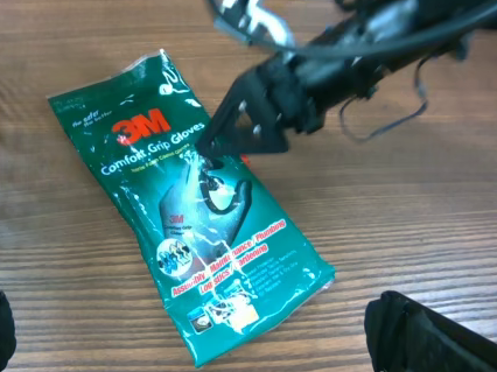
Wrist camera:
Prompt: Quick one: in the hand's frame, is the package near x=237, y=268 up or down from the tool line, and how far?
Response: down 13.4 cm

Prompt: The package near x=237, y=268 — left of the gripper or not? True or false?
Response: false

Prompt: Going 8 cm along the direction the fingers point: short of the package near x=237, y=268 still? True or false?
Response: true

